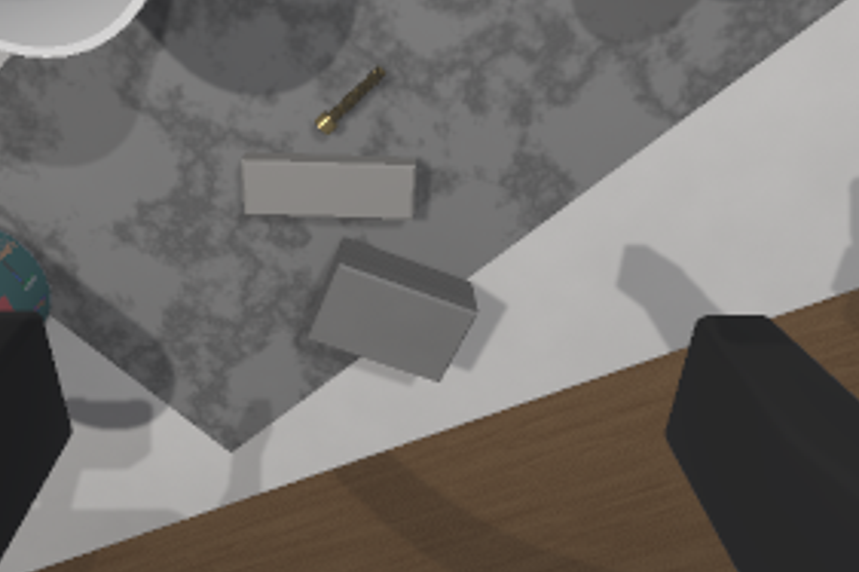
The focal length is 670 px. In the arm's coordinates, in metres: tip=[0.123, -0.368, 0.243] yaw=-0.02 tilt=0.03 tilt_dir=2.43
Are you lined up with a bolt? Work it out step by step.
Bolt: pixel (350, 102)
Going straight down, the gripper lands at: (383, 43)
Offset right in the picture ≈ -0.014 m
Offset up in the picture ≈ -0.024 m
Picture right, in the arm's axes = (cos(yaw), sin(yaw)) = (cos(-0.02), sin(-0.02)) = (1.000, -0.020)
Picture up, in the arm's axes = (-sin(yaw), cos(yaw)) = (0.020, 1.000)
Move = offset right × picture right + offset up × picture up = -0.014 × (1.000, -0.020) + (-0.024) × (0.020, 1.000) = (-0.014, -0.024) m
Target = tip + move = (0.123, -0.368) + (-0.014, -0.024) = (0.109, -0.392) m
Length of the move = √((-0.014)² + (-0.024)²) = 0.028 m
Lined up (within 0.02 m)? 0.028 ≥ 0.02, so no
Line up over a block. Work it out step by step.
Block: pixel (328, 185)
Going straight down, the gripper lands at: (383, 43)
Offset right in the picture ≈ -0.023 m
Offset up in the picture ≈ -0.059 m
Picture right, in the arm's axes = (cos(yaw), sin(yaw)) = (cos(-0.02), sin(-0.02)) = (1.000, -0.020)
Picture up, in the arm's axes = (-sin(yaw), cos(yaw)) = (0.020, 1.000)
Move = offset right × picture right + offset up × picture up = -0.023 × (1.000, -0.020) + (-0.059) × (0.020, 1.000) = (-0.024, -0.059) m
Target = tip + move = (0.123, -0.368) + (-0.024, -0.059) = (0.099, -0.427) m
Length of the move = √((-0.024)² + (-0.059)²) = 0.064 m
Lined up before moving (within 0.02 m)? 0.064 ≥ 0.02, so no
